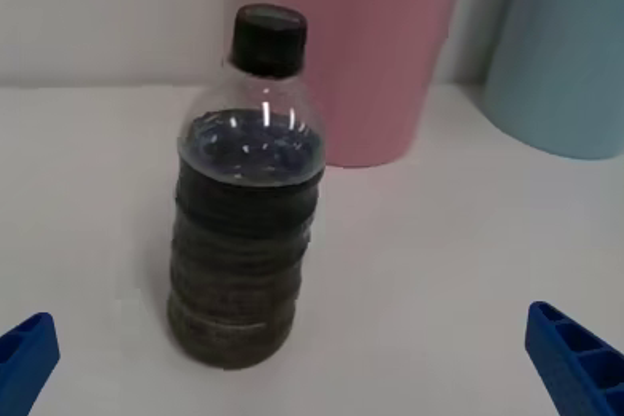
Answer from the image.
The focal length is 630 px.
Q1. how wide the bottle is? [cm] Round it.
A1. That'd be about 6 cm.

